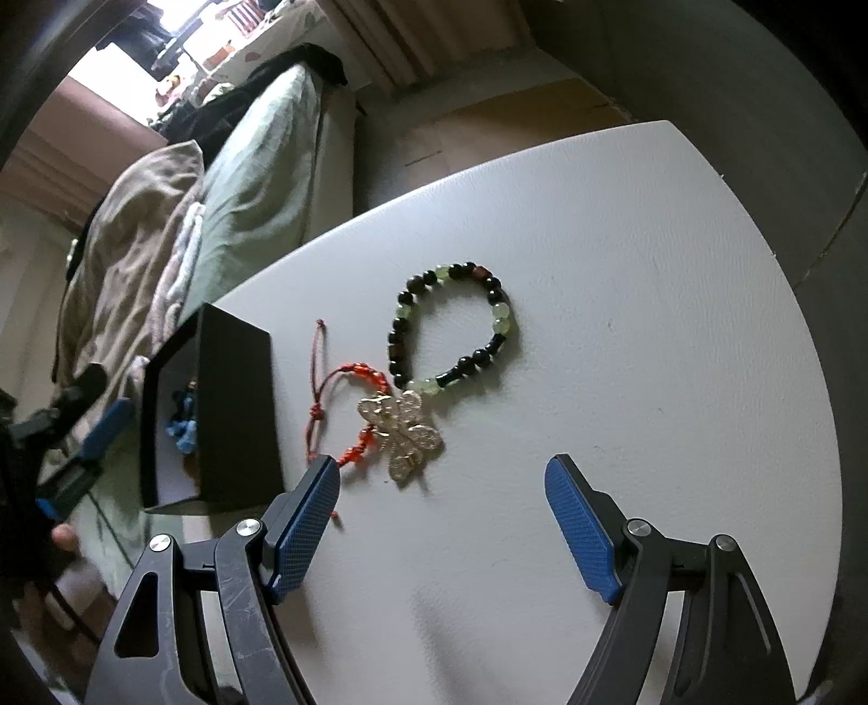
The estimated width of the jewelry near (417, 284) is 2.3 in.
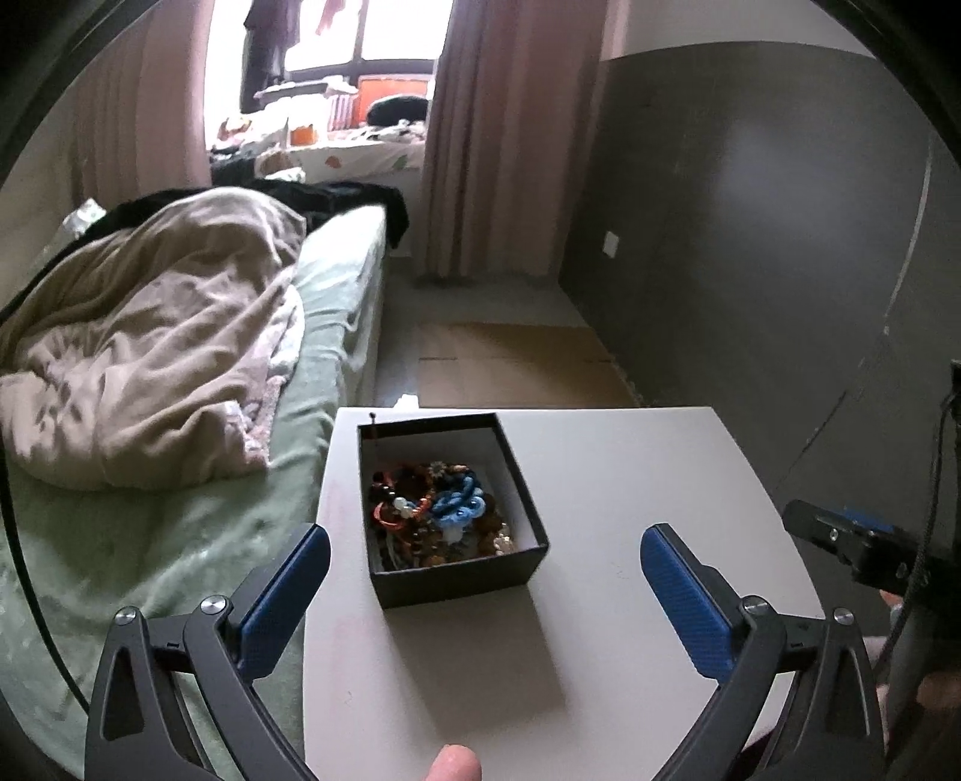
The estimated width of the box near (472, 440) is 4.2 in.
